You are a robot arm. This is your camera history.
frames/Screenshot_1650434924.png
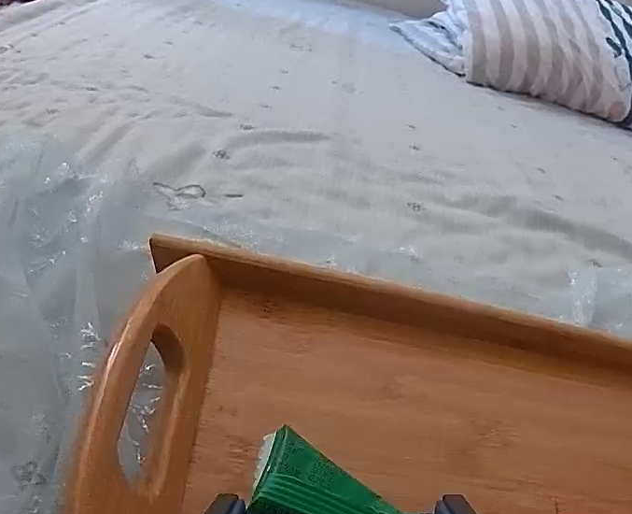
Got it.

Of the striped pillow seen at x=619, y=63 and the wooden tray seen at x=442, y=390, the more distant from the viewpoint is the striped pillow.
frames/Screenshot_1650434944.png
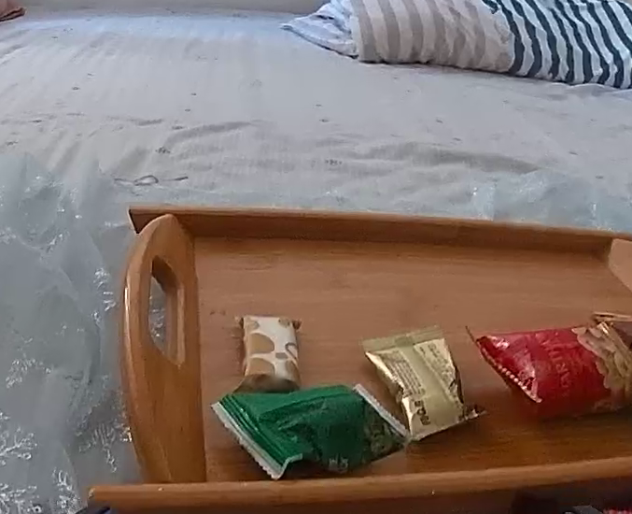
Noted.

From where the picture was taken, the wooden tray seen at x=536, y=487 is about 10 inches away.
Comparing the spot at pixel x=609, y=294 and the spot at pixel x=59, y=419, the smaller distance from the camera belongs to the spot at pixel x=59, y=419.
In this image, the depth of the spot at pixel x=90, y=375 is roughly 12 inches.
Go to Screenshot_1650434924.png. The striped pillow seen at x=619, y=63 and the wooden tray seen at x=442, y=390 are 41 inches apart.
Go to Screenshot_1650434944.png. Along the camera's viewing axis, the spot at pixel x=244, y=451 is 11 inches out.
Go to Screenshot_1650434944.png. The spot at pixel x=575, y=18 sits 55 inches from the camera.
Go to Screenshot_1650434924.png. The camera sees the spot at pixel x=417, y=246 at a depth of 19 inches.
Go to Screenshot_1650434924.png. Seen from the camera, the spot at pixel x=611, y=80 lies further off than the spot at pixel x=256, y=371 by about 32 inches.
